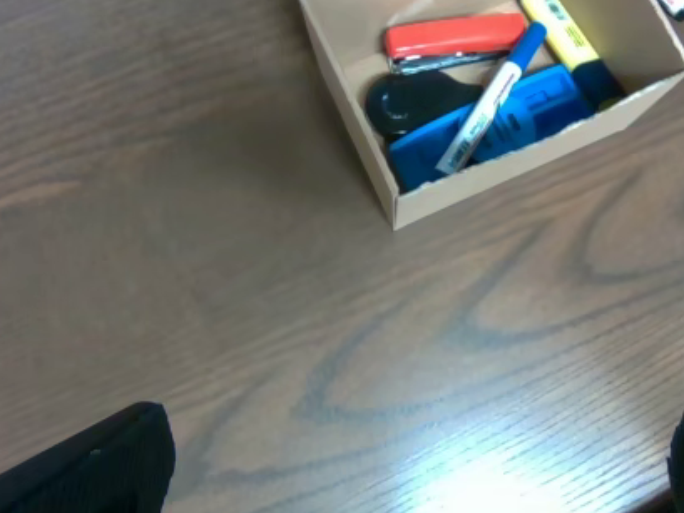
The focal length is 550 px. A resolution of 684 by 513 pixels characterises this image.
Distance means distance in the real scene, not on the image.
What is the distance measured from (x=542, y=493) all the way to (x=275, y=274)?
23.4 cm

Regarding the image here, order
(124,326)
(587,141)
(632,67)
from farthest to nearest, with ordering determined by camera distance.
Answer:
(124,326) > (587,141) > (632,67)

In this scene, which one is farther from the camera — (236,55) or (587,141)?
(236,55)

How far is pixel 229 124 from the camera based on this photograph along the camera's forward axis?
40.9cm

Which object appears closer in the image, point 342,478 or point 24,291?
point 342,478

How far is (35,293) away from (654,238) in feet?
1.43

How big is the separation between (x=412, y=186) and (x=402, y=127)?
0.04 metres

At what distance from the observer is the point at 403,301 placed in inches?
14.88

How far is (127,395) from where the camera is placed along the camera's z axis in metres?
0.39

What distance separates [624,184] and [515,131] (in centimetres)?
9.6

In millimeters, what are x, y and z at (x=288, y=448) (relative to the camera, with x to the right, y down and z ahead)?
(-34, 127, 371)

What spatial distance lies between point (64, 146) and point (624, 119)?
39.5cm

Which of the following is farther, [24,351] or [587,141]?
[24,351]

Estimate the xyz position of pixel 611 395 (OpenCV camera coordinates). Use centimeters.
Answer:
(18.5, 9.6, 35.5)

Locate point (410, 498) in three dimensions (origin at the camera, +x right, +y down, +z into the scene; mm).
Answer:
(46, 160, 359)

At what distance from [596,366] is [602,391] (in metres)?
0.02

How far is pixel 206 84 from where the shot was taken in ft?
1.36

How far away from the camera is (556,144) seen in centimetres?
32.1

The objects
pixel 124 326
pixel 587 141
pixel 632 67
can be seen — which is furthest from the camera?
pixel 124 326

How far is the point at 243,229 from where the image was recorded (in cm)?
39.6

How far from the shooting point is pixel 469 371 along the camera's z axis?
36.7 centimetres

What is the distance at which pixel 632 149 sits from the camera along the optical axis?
14.86 inches

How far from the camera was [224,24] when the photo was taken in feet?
1.38
